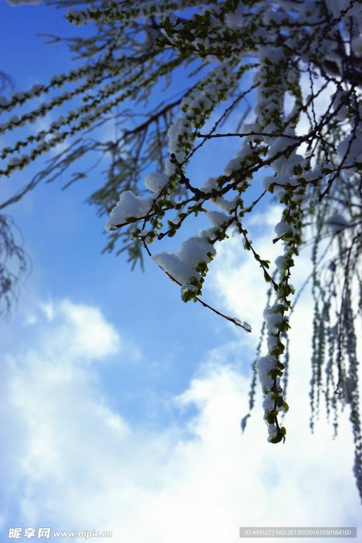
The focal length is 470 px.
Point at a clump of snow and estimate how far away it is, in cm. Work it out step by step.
Location: (128, 209)
Opposite edges: (105, 225), (152, 196)
Span in the image = √((152 − 105)² + (225 − 196)²) = 55 px
Physical span ≈ 7.0 cm
Distance = focal length × physical span / span in the image = 470 × 7.0 / 55 = 59.8 cm
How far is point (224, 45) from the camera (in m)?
0.735
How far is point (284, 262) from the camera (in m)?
0.608
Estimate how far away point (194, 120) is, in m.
0.820
